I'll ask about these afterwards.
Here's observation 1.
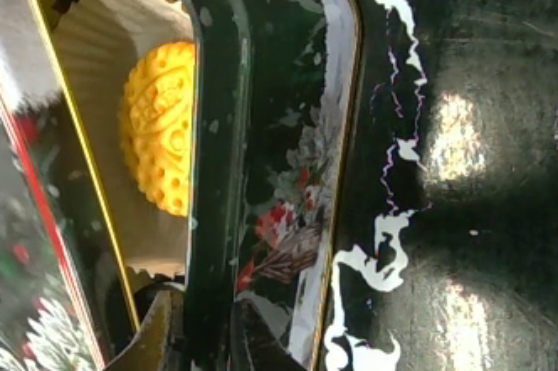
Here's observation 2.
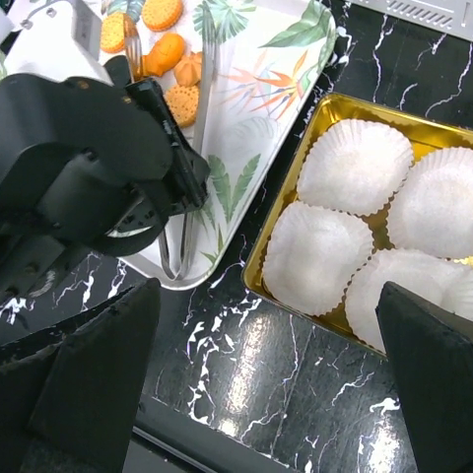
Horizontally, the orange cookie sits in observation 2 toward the left.
